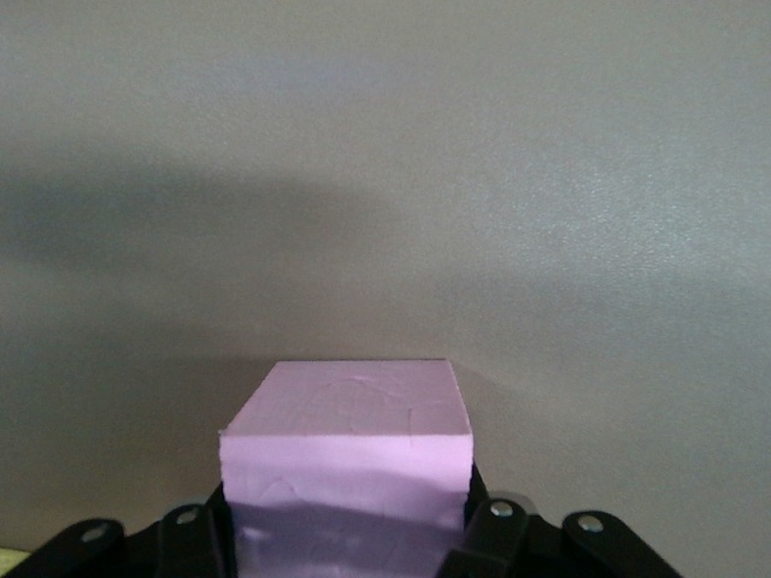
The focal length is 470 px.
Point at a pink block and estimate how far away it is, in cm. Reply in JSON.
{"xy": [346, 454], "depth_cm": 11.2}
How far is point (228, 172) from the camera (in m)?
0.162
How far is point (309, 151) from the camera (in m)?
0.160
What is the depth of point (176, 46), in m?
0.155
